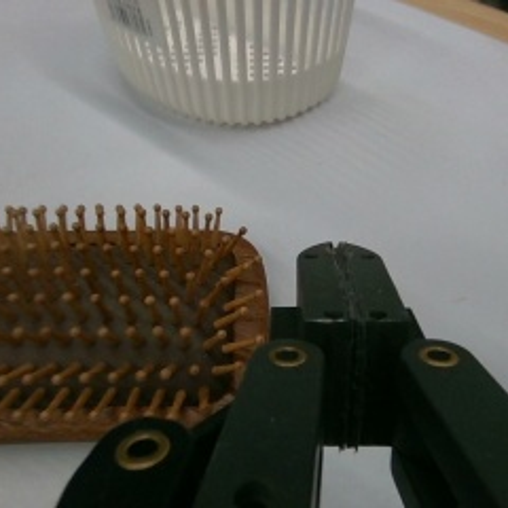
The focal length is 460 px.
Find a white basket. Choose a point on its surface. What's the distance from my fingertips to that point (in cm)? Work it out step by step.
Where the fingertips would meet: pixel (331, 280), depth ≈ 11.2 cm
White basket: pixel (236, 60), depth ≈ 22.0 cm
Forward = object depth - fingertip depth = 22.0 - 11.2 = 10.8 cm
Right of the fingertips ≈ -3.7 cm
Down from the fingertips ≈ -9.9 cm
Total distance = √(forward² + right² + down²) = √(10.8² + (-3.7)² + (-9.9)²) = 15.1 cm
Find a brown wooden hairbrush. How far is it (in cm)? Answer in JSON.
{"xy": [66, 329], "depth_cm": 16.3}
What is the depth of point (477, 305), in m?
0.190
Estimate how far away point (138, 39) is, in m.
0.225
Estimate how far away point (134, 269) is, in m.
0.178
